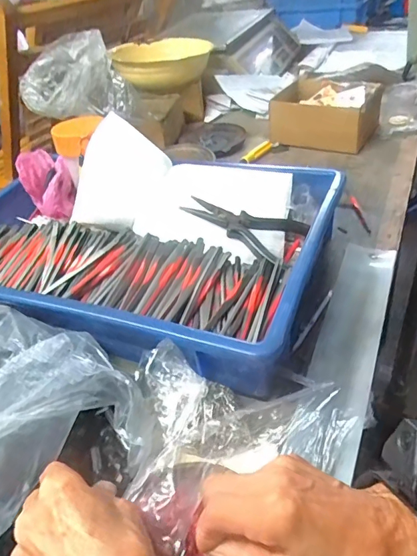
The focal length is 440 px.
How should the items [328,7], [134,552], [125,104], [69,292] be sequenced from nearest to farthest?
[134,552], [69,292], [125,104], [328,7]

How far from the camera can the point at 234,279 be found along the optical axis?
41.1cm

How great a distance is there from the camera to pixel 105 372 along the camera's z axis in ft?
1.048

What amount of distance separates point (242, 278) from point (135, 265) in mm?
106

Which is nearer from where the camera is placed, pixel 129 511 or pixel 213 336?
pixel 129 511

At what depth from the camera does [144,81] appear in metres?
0.768

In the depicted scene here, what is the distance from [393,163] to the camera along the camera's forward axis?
623mm

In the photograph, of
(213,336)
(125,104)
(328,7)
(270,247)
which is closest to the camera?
(213,336)

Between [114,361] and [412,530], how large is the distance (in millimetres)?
263

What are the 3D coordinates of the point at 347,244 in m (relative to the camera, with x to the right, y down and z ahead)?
(0.158, -0.038, 0.503)

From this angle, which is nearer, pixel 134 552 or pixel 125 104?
pixel 134 552

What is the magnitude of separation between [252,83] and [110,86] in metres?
0.297

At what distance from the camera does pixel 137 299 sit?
0.408 metres

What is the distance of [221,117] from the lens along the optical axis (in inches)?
33.56

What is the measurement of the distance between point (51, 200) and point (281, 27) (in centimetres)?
81.7

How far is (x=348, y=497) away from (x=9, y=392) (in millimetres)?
220

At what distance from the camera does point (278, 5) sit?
120.1 cm

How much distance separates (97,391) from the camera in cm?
32.7

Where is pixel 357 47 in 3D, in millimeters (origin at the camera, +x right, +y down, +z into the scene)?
(356, -549, 1049)

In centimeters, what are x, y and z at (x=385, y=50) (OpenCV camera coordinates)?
(41.8, -53.8, 104.1)

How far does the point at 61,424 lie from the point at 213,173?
32.5 cm

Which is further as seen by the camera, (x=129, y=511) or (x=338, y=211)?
(x=338, y=211)

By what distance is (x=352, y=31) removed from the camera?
3.514 feet
